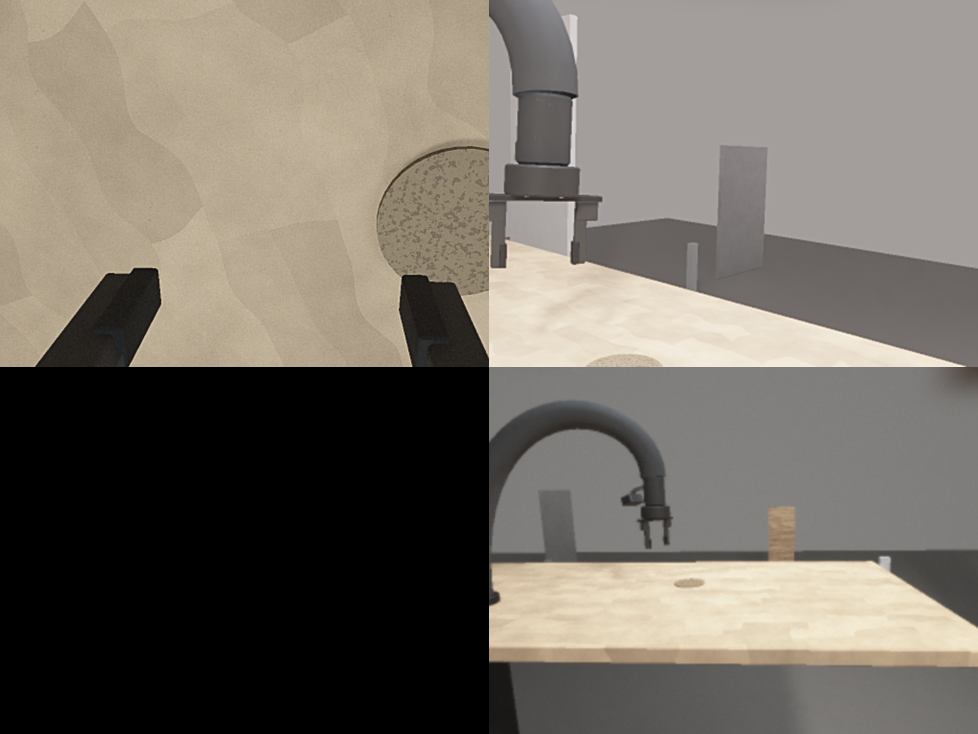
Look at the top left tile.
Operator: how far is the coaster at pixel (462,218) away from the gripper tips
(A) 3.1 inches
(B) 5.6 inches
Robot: B
